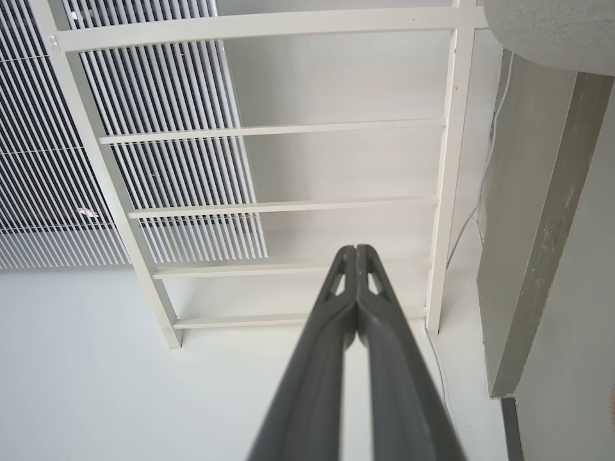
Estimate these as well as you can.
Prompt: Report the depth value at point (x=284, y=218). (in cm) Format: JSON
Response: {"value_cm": 110.5}

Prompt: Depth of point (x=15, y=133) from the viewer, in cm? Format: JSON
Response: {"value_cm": 95.9}

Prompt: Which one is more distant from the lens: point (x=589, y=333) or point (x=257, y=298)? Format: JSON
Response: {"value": "point (x=257, y=298)"}

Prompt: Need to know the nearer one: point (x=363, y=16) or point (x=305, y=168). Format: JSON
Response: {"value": "point (x=363, y=16)"}

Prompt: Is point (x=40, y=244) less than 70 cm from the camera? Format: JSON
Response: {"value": false}

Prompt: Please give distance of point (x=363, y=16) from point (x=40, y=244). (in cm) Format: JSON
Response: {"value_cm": 129.7}

